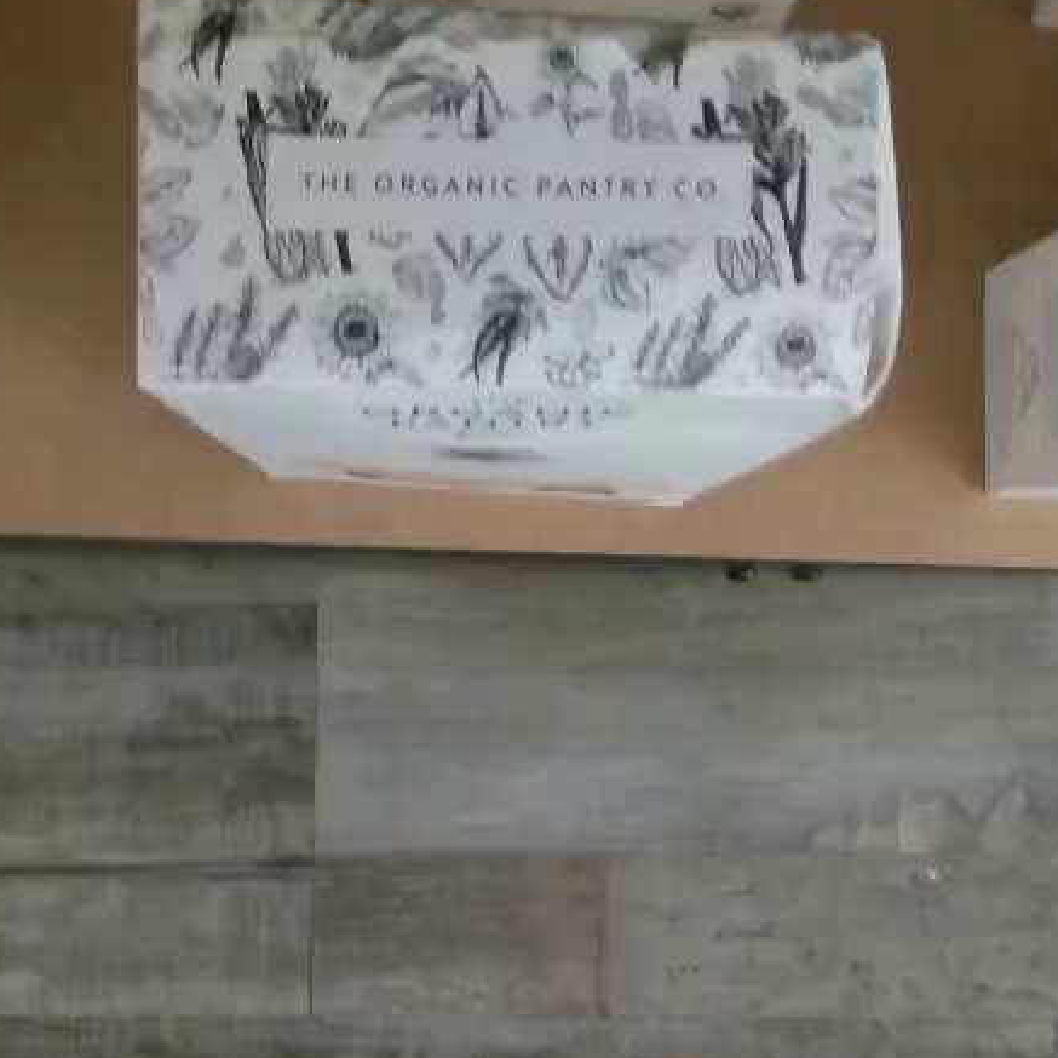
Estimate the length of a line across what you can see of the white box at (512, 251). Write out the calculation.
Physical size ≈ 12.2 cm
Endpoints: (141, 226), (899, 279)
Apparent size = sqrt((899 - 141)^2 + (279 - 226)^2) = 760 px
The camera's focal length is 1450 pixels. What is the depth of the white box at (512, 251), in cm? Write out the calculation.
Distance = focal length * physical size / apparent size = 1450 * 12.2 / 760 = 23.3 cm
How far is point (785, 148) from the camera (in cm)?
23.0
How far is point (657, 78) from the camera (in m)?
0.230
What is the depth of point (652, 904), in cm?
48.8
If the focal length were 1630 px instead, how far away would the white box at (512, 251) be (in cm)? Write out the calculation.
Distance = focal length * physical size / apparent size = 1630 * 12.2 / 760 = 26.2 cm
